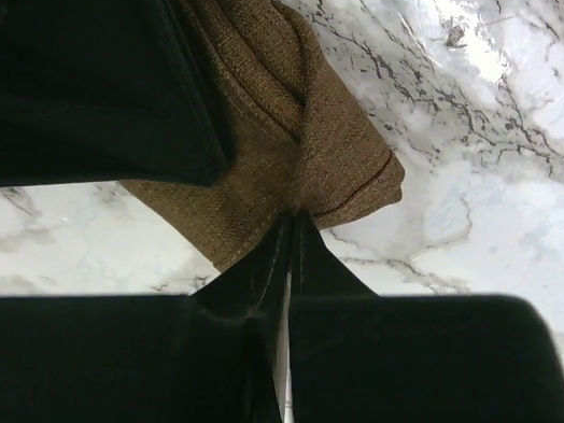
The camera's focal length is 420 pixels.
| fingers to the cloth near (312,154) forward along the gripper's pointing direction (centimeters) | 1.7 |
| sideways move to the cloth (centimeters; count right as positive) | +0.6 |
